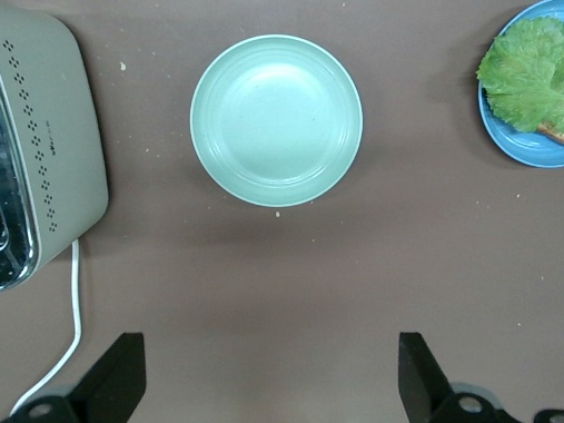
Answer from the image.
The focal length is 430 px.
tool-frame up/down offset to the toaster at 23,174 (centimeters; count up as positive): +4.9
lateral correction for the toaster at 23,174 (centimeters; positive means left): +21.8
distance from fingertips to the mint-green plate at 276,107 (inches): 14.9
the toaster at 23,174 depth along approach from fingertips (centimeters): 19.3
